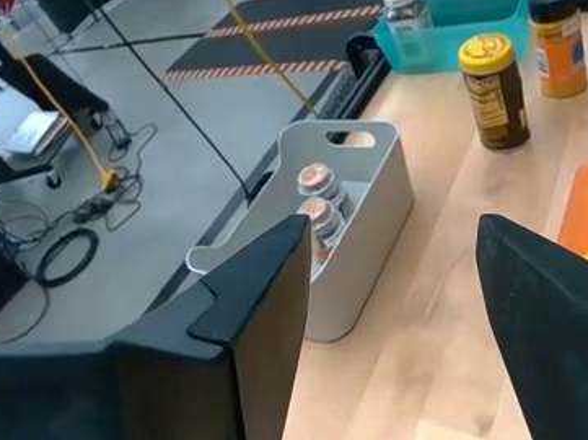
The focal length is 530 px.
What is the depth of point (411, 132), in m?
0.600
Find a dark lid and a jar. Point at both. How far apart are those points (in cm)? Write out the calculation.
Dark lid: at (552, 4), depth ≈ 49.4 cm
Jar: at (491, 74), depth ≈ 47.0 cm
Gap in the image plane ≈ 9.5 cm
Depth gap = 49.4 - 47.0 = 2.4 cm
Distance = sqrt(gap in the image plane^2 + depth gap^2) = sqrt(9.5^2 + 2.4^2) = 9.8 cm
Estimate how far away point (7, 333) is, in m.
1.989
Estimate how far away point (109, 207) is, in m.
2.407
